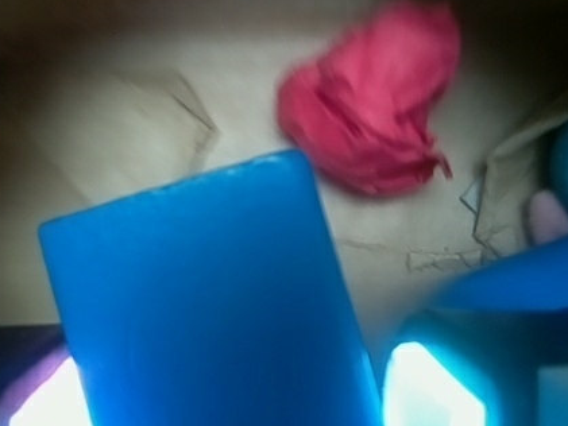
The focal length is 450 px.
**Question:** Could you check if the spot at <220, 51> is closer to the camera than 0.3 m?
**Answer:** yes

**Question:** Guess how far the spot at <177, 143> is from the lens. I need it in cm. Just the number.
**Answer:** 16.9

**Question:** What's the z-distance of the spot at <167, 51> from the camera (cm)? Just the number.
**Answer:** 16.8

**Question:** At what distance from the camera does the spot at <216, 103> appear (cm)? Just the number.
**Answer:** 16.9

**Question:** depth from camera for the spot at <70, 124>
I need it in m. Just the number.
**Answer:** 0.167

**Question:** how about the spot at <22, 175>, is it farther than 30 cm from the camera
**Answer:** no

